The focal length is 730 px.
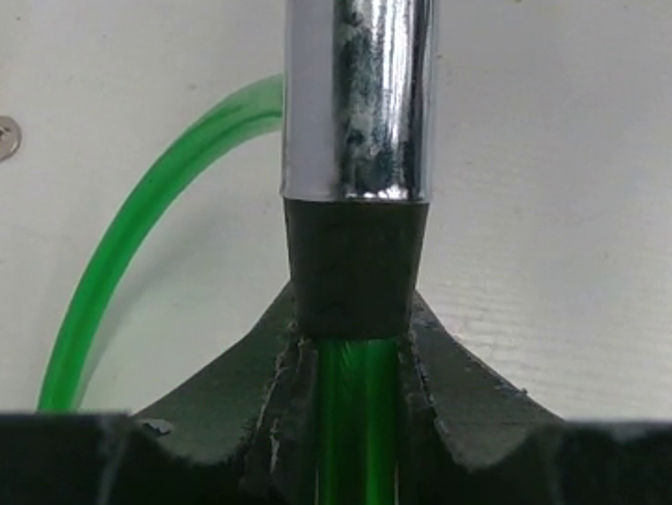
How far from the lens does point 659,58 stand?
0.285 meters

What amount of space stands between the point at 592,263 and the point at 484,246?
40 millimetres

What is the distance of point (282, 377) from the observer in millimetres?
93

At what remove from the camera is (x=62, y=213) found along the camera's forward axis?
0.980 ft

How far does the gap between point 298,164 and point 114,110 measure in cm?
23.1

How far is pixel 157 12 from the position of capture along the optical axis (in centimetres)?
31.6

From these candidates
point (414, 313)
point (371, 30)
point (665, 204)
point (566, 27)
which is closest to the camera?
point (371, 30)

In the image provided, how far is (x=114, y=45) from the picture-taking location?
12.38 inches

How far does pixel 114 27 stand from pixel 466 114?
0.519ft

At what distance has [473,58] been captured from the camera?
294 mm

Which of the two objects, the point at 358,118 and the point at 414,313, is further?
the point at 414,313

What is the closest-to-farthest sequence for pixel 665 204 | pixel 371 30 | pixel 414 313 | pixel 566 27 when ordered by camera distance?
pixel 371 30, pixel 414 313, pixel 665 204, pixel 566 27

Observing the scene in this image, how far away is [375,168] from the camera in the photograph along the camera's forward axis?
0.314ft

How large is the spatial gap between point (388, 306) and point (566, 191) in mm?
195

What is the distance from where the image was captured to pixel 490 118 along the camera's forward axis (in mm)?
287

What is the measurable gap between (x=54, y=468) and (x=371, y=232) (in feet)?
0.221

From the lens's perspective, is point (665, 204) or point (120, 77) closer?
point (665, 204)

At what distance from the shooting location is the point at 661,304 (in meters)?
0.263

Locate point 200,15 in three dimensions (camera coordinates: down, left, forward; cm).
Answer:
(-10.3, 5.9, 31.3)

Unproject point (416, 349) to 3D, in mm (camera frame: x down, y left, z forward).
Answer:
(13, -11, 102)

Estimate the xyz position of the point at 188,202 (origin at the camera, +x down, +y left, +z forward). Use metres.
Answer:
(-0.020, 0.059, 0.293)
